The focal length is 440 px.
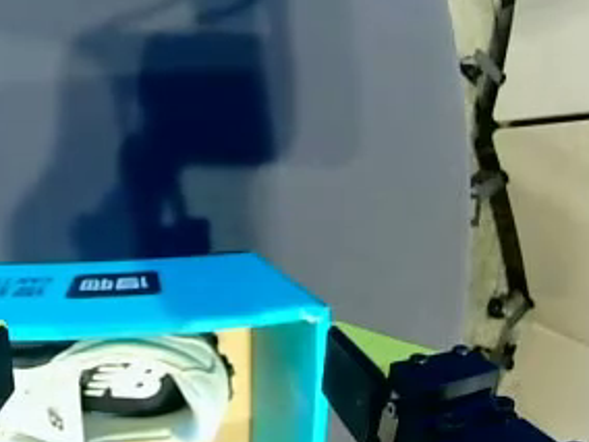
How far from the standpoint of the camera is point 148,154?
1.040ft

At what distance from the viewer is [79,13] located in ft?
0.930

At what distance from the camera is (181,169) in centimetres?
32.7

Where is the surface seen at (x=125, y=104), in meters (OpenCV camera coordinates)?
(-0.127, -0.088, 0.306)

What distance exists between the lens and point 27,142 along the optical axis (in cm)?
28.2

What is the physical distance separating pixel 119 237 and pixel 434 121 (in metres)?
0.307

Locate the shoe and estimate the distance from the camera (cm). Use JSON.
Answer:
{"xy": [115, 391], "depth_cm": 27.8}

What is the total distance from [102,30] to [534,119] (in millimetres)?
1200

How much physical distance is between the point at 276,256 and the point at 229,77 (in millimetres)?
149

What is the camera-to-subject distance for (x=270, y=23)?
0.340 meters

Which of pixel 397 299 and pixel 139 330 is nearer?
pixel 139 330

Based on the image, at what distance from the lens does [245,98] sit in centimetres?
33.9

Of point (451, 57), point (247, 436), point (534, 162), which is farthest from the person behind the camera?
point (534, 162)

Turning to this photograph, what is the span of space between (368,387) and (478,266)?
148.4 cm

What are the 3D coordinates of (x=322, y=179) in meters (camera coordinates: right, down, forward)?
(0.024, -0.034, 0.370)

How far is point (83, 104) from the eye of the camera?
0.294 meters

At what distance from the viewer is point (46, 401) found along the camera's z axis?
0.214 meters

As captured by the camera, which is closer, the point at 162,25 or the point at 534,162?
the point at 162,25
